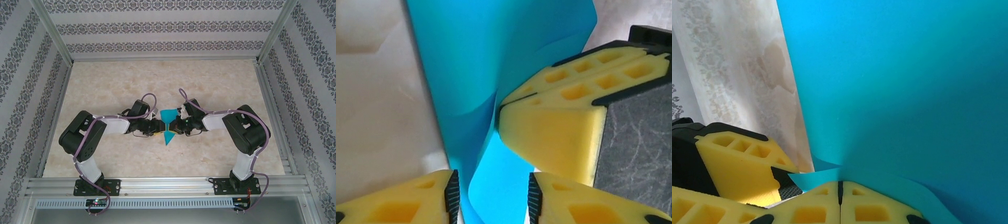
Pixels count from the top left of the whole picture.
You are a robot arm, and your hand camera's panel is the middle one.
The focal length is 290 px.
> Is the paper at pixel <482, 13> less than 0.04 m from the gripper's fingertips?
nope
